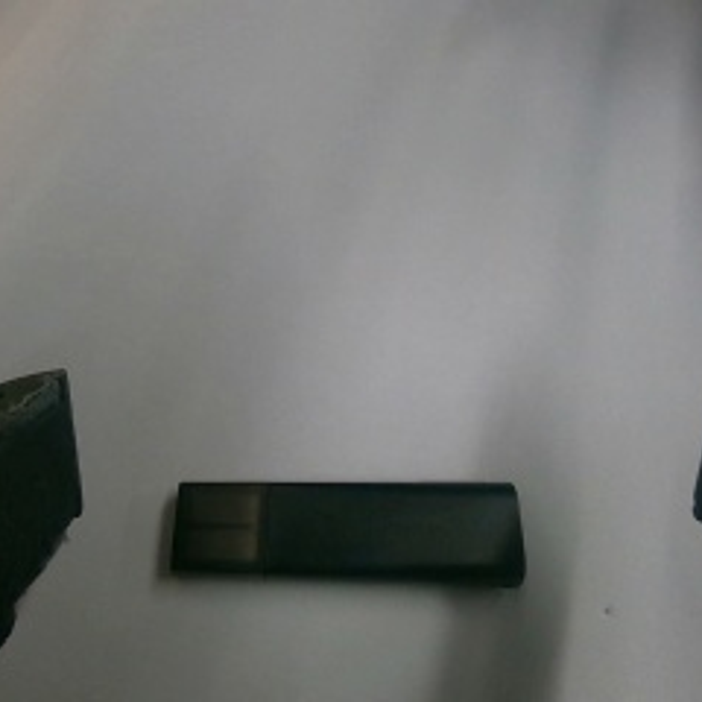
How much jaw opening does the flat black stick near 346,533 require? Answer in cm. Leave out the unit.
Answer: 1.6
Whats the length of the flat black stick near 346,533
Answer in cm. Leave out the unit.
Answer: 6.0
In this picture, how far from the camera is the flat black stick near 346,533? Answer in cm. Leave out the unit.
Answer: 11.0
